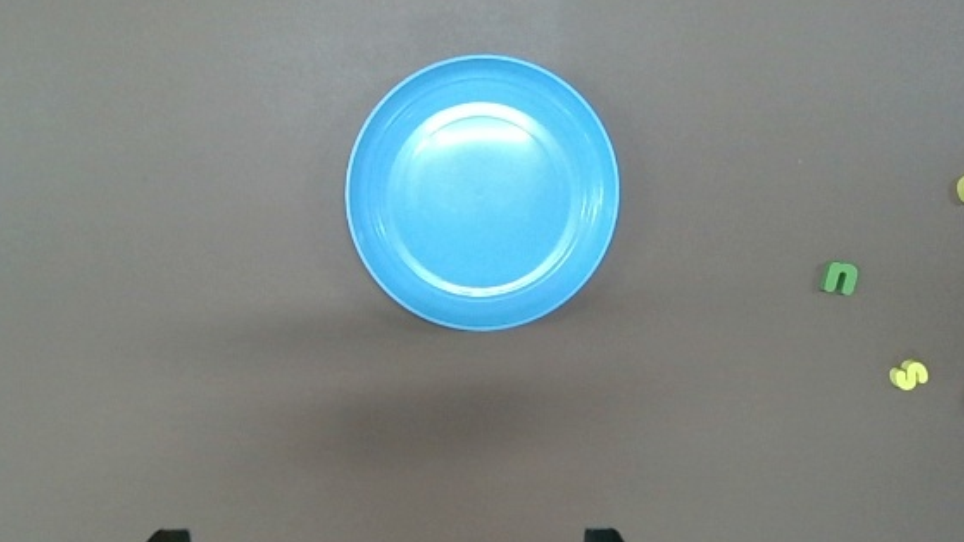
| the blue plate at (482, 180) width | 19.6 cm |
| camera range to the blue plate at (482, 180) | 50.0 cm |
